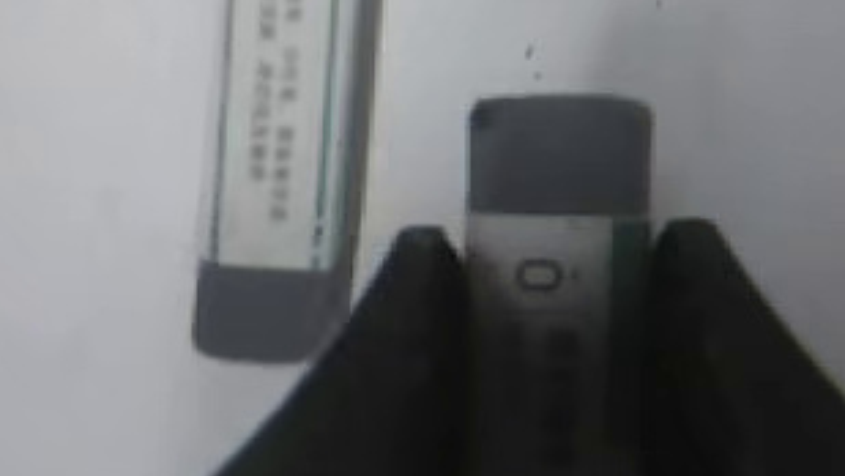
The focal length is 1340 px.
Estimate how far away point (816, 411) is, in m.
0.087
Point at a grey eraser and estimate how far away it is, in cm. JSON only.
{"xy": [556, 392], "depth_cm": 10.3}
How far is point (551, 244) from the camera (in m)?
0.102
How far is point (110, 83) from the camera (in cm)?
14.9
